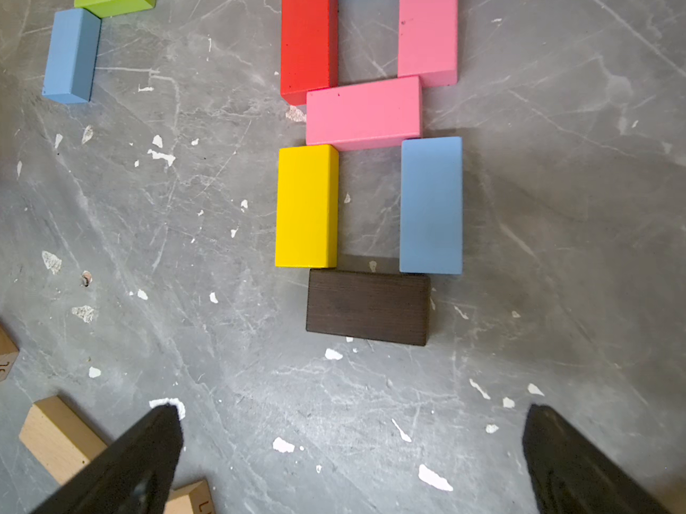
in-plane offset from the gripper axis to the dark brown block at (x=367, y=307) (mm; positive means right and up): (10, -23)
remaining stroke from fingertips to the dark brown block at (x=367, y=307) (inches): 2.9
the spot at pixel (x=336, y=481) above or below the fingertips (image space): below
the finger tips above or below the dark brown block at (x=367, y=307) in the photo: below
